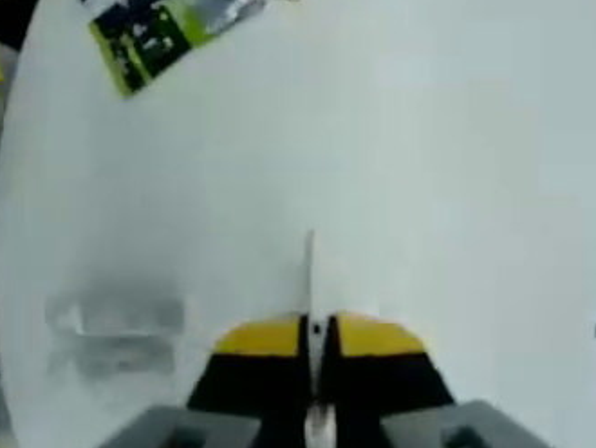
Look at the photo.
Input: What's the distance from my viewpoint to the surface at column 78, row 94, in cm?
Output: 30.3cm, roughly.
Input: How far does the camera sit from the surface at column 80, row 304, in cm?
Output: 26.3cm from the camera.
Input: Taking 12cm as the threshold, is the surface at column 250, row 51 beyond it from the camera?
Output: yes
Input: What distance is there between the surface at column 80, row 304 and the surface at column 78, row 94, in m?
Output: I get 0.192m.
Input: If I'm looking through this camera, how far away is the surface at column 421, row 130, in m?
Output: About 0.284m from the camera.
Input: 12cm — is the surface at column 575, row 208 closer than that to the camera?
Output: no
